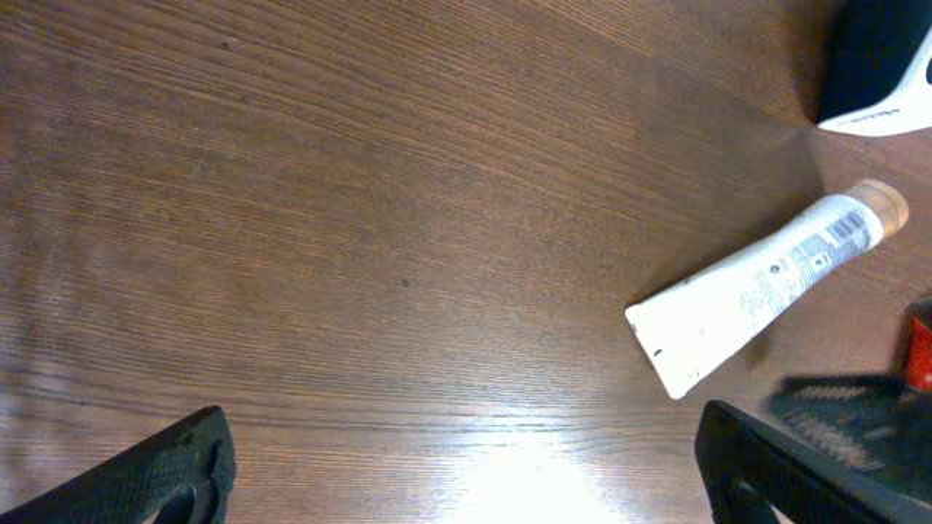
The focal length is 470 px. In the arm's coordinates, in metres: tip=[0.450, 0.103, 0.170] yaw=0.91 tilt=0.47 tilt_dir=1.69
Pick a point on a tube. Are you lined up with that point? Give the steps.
Tube: pixel (701, 319)
Spot straight below the gripper: (355, 280)
Error right in the image ≈ 0.246 m
Error up in the image ≈ -0.039 m
Image right, in the arm's axes = (cos(yaw), sin(yaw)) = (cos(0.91), sin(0.91)) = (0.614, 0.790)
Image up, in the arm's axes = (-sin(yaw), cos(yaw)) = (-0.790, 0.614)
Move = error right × image right + error up × image up = 0.246 × (0.614, 0.790) + (-0.039) × (-0.790, 0.614) = (0.182, 0.170) m
Target = tip + move = (0.450, 0.103) + (0.182, 0.170) = (0.632, 0.273) m
Length of the move = √(0.182² + 0.170²) = 0.249 m
Lined up (within 0.02 m)? 0.249 ≥ 0.02, so no
